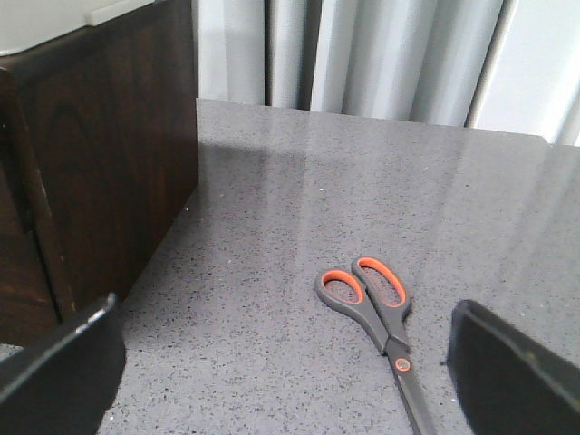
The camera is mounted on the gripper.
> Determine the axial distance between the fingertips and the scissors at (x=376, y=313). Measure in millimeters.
207
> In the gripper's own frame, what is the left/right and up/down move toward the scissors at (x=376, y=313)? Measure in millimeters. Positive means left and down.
-70, 135
